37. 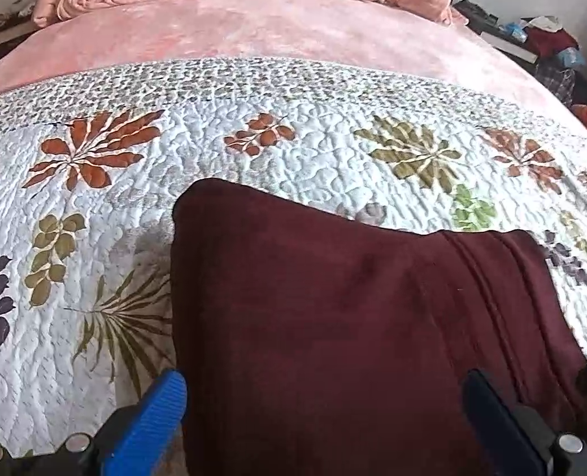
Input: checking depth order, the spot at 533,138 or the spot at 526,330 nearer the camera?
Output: the spot at 526,330
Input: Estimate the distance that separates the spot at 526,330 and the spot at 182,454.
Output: around 246 millimetres
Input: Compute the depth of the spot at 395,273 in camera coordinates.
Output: around 215 millimetres
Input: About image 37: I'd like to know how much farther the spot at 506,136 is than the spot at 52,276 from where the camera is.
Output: around 245 millimetres
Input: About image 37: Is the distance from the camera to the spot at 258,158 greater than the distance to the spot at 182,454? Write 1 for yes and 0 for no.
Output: 1
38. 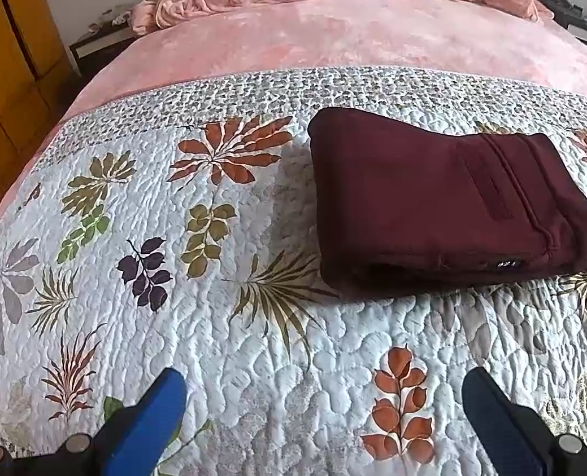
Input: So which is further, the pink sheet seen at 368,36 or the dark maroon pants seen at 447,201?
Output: the pink sheet
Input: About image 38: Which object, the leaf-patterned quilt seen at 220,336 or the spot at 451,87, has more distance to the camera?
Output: the spot at 451,87
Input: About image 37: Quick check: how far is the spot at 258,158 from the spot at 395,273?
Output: around 202 millimetres
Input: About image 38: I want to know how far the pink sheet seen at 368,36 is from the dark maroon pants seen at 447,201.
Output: around 623 millimetres
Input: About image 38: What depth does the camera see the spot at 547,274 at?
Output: around 243 millimetres
